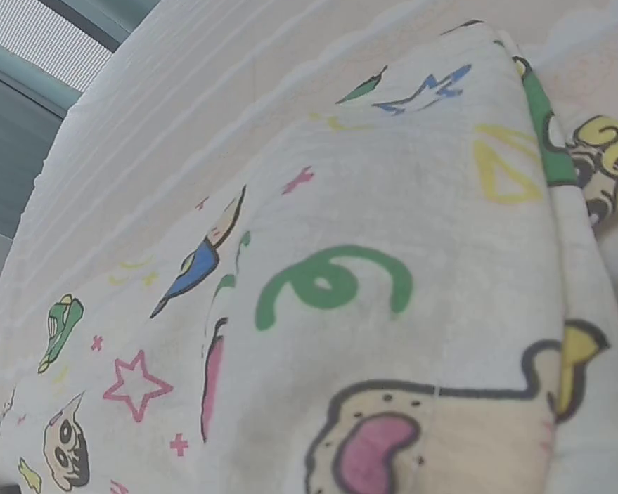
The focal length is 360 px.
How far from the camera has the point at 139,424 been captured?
12.6 centimetres

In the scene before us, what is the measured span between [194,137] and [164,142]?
5.2cm

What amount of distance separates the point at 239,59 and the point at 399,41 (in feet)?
0.478

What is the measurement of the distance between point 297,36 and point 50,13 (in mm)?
1652

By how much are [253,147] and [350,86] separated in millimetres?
56

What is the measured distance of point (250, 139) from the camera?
0.190 m

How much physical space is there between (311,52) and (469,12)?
0.087m

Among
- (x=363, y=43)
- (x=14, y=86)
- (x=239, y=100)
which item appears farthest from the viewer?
(x=14, y=86)

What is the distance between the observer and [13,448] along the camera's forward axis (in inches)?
5.90

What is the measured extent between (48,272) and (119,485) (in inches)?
12.90

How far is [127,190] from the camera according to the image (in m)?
0.281

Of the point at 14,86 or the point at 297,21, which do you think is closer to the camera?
the point at 297,21

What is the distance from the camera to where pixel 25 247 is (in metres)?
0.553

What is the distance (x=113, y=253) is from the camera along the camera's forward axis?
9.62 inches

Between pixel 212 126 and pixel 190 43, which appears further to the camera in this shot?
pixel 190 43

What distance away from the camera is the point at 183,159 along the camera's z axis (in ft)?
0.772

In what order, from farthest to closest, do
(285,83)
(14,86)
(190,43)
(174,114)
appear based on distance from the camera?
(14,86)
(190,43)
(174,114)
(285,83)

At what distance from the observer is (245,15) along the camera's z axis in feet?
1.014

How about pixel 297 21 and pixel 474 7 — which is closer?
pixel 474 7

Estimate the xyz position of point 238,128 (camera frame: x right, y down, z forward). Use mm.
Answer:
(-39, -69, 204)

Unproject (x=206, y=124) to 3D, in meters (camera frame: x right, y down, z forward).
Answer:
(-0.067, -0.084, 0.237)

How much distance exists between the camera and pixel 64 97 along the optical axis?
1376 millimetres

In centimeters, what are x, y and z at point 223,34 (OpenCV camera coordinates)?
(-7.5, -20.3, 31.9)
